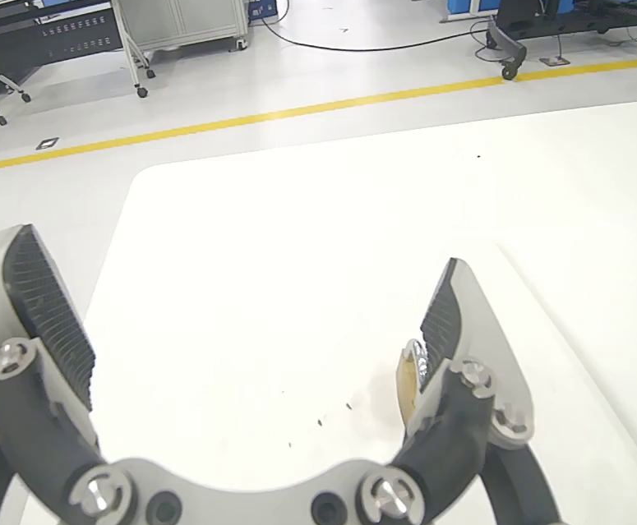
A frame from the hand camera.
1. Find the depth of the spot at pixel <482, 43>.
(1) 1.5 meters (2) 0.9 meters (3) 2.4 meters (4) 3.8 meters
(3)
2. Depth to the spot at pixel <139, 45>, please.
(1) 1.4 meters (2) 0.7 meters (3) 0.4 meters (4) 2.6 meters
(4)
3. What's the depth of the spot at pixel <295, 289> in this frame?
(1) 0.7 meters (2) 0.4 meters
(2)
